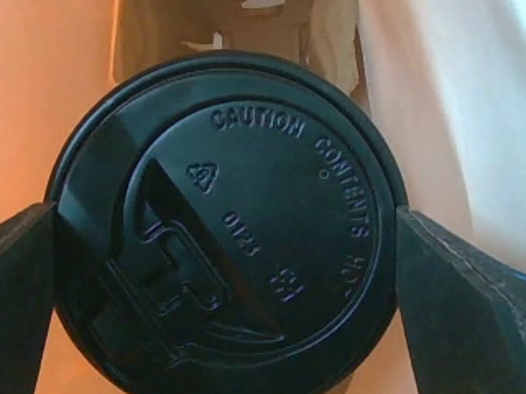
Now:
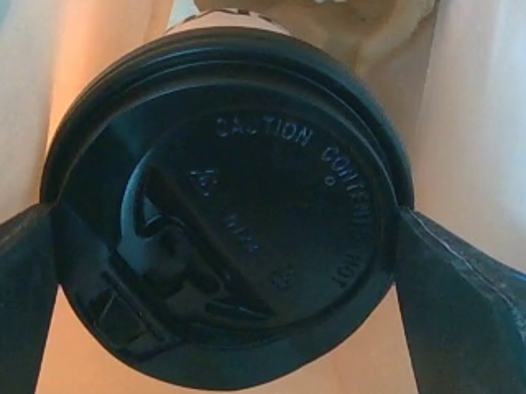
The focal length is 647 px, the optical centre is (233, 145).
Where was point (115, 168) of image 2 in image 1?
moved
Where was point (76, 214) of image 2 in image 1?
moved
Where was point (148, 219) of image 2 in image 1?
moved
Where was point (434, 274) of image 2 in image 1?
on the gripper
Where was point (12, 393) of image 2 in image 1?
on the gripper
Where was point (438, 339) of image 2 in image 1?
on the gripper
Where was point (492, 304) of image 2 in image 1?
on the gripper
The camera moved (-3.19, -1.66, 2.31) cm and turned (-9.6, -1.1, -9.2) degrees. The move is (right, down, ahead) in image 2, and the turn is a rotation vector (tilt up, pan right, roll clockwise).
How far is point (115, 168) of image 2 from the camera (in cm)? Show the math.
Match in image 1: it moved, so can't triangulate
Depth ≈ 13.6 cm
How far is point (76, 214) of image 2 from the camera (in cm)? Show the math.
Match in image 1: it moved, so can't triangulate
Depth ≈ 13.7 cm
